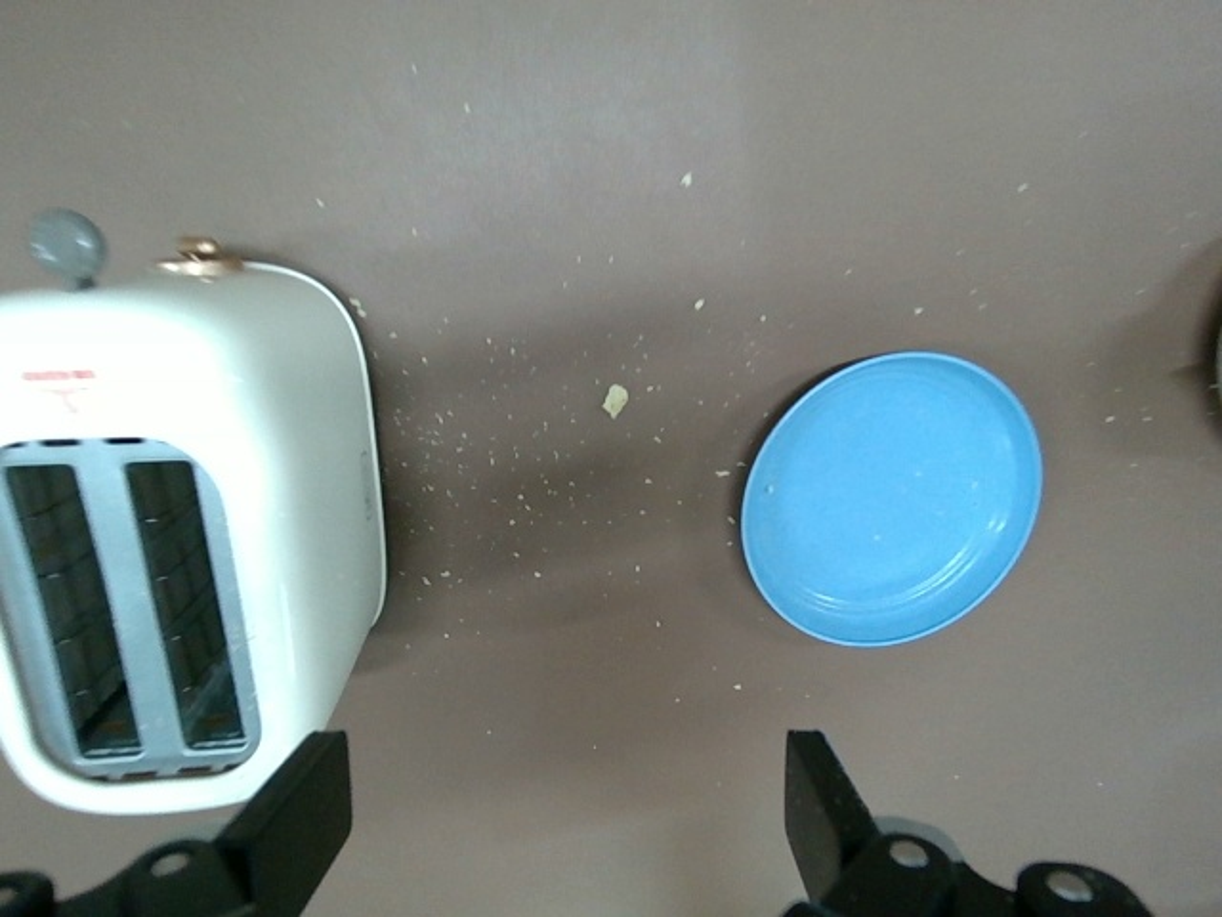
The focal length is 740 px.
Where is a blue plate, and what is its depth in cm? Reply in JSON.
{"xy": [892, 497], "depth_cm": 48.2}
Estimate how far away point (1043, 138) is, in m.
0.427
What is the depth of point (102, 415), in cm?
26.1
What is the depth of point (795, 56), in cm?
39.9
